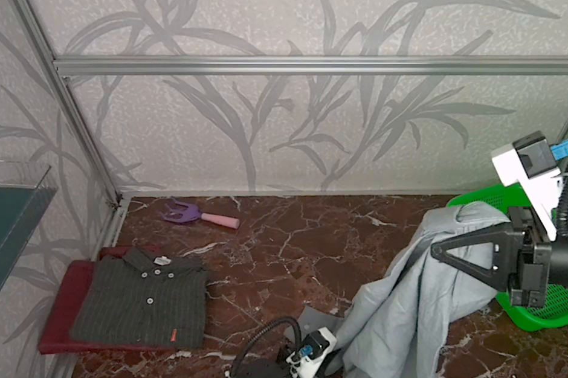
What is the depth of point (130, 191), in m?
1.29
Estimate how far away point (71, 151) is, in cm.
108.9
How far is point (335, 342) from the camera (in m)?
0.69
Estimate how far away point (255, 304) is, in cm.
102.7
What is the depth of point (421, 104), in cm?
108.4
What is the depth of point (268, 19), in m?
0.92
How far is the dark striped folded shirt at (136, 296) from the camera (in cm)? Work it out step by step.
Opposite edges: (80, 289), (191, 303)
True span ~ 23.6 cm
Span in the image = sqrt((191 - 80)**2 + (303 - 289)**2) = 112 px
Focal length ~ 440 px
Depth = focal length * true span / span in the image = 440 * 23.6 / 112 = 92.7 cm
